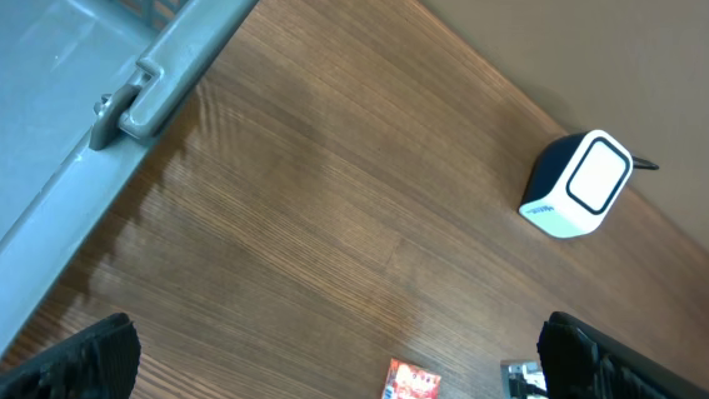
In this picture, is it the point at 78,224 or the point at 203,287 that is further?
the point at 203,287

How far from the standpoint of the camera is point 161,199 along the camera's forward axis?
1.215 feet

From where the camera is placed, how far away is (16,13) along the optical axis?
0.328m

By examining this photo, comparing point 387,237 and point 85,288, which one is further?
point 387,237

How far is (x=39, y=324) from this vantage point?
1.058ft

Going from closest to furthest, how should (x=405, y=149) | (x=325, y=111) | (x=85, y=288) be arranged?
(x=85, y=288), (x=325, y=111), (x=405, y=149)

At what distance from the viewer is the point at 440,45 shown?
0.527m

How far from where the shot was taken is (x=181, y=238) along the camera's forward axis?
373 millimetres

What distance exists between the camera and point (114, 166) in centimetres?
12.0

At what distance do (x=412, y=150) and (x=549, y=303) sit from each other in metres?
0.280

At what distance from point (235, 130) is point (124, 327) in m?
0.338

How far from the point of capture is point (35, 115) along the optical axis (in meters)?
0.327

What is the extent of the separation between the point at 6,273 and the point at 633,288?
733 mm

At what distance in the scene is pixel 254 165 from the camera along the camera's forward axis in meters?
0.409

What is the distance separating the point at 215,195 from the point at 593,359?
0.363 meters

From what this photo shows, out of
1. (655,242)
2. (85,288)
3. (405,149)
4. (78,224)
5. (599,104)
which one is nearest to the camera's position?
(78,224)

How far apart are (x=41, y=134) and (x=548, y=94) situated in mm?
588

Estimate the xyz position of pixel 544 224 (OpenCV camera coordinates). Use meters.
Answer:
(0.249, 0.033, 0.539)

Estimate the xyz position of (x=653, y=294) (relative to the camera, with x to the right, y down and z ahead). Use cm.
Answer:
(46.0, 14.6, 63.6)

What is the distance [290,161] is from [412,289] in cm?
19.8

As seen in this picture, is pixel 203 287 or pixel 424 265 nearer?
pixel 203 287

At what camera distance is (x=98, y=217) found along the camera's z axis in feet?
0.384

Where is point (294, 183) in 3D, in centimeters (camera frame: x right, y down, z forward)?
(-6.3, -1.7, 42.4)
